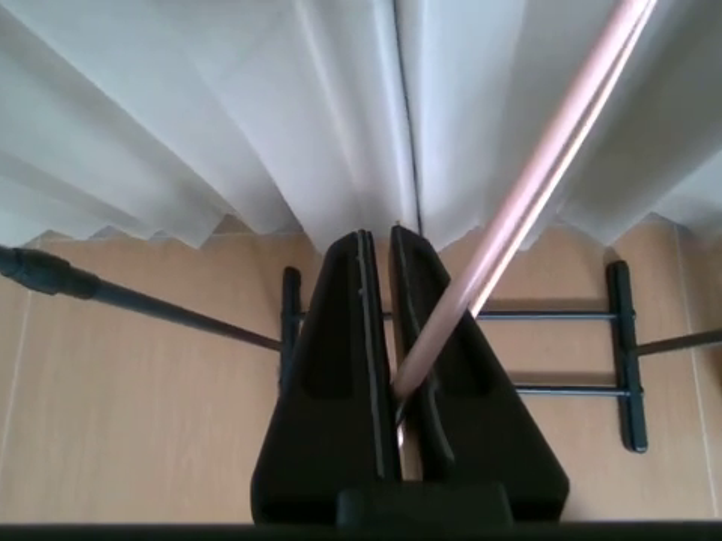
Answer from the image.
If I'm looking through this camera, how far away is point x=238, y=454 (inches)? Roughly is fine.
Roughly 45 in.
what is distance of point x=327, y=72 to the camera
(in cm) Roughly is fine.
Roughly 56 cm.
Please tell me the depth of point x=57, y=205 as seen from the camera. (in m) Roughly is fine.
Roughly 1.04 m.
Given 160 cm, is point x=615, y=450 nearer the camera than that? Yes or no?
Yes.
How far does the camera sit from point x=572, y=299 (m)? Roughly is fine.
Roughly 1.14 m.
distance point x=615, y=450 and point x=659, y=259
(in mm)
Roughly 436 mm.
